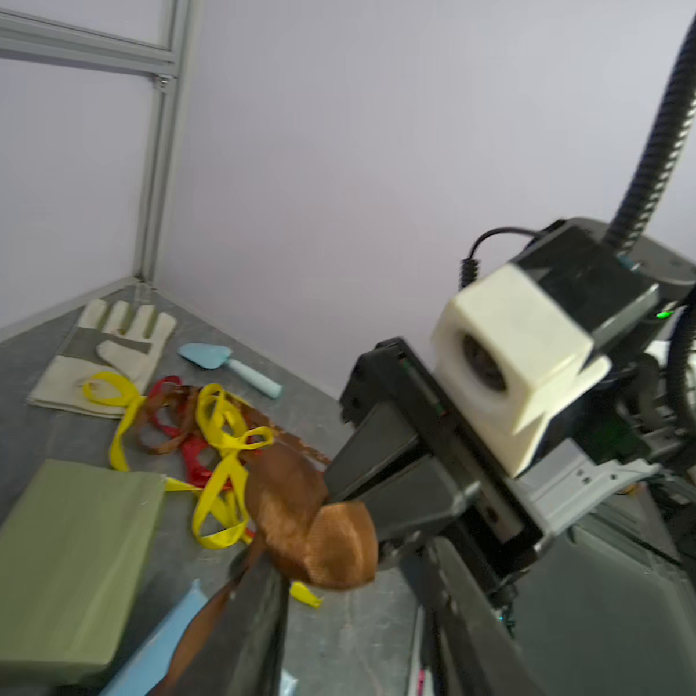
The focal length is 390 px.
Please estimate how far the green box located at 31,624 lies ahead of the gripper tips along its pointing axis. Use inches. 5
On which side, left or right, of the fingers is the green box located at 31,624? left
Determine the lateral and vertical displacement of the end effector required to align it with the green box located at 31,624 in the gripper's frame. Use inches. left 10 / down 10
